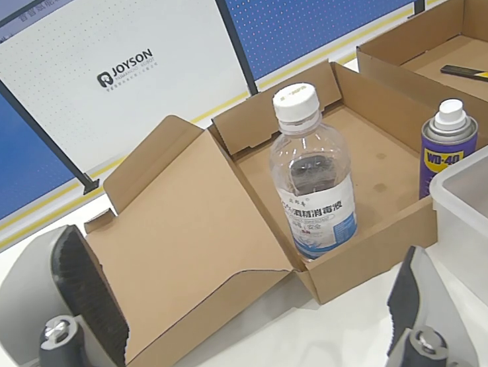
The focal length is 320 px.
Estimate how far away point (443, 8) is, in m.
0.48
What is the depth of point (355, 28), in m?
2.39
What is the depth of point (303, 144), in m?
0.23
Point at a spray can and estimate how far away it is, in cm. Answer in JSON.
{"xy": [449, 135], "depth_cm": 26.0}
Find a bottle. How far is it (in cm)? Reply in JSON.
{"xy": [308, 159], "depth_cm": 23.3}
